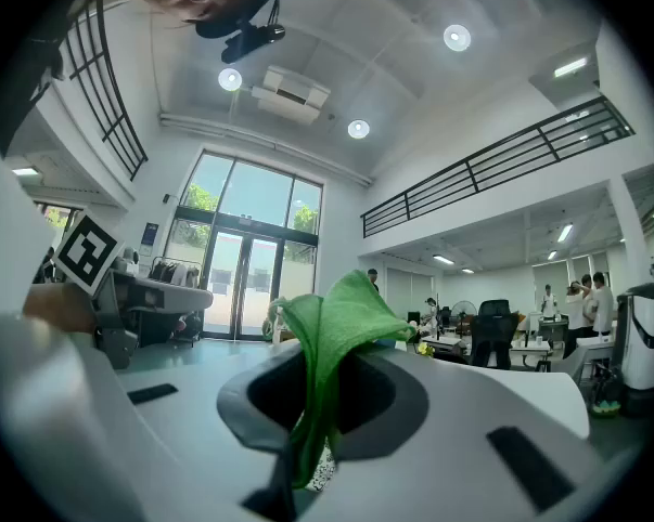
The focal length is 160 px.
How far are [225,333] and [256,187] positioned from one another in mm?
3449

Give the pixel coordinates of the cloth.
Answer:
(329,336)

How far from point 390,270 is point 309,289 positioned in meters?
2.811

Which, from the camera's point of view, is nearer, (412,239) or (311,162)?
(412,239)

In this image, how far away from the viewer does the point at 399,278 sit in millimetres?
5304

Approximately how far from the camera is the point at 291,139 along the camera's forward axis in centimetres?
372.3

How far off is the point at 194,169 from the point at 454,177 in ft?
18.295

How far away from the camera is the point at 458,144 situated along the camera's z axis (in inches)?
91.65

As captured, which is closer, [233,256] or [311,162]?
[233,256]

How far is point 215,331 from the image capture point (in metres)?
2.828

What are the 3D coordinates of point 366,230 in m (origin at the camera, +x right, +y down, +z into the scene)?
(1.126, -0.892, 4.582)

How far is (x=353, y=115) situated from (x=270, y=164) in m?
2.491

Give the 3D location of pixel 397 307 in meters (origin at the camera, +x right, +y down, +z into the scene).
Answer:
(2.326, 1.527, 5.045)

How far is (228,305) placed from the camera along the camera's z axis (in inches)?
120.28

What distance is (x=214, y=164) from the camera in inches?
126.36

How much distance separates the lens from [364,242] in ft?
14.168

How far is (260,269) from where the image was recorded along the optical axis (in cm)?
350.5
